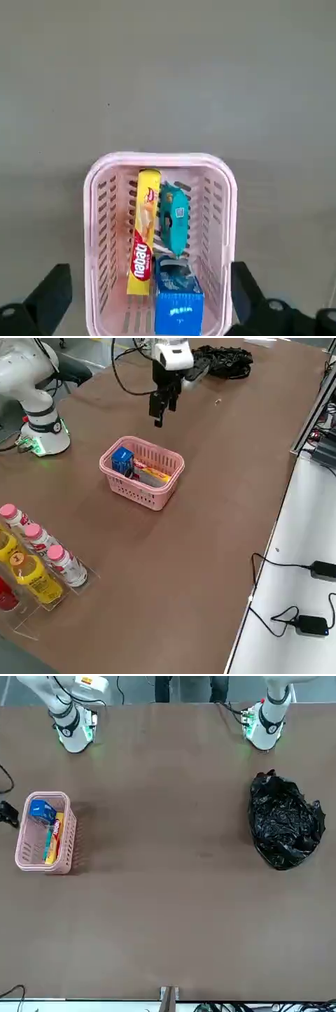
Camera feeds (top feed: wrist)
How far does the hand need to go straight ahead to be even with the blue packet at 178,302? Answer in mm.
171 mm ahead.
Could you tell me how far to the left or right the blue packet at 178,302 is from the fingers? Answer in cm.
It comes to 2.1 cm to the right.
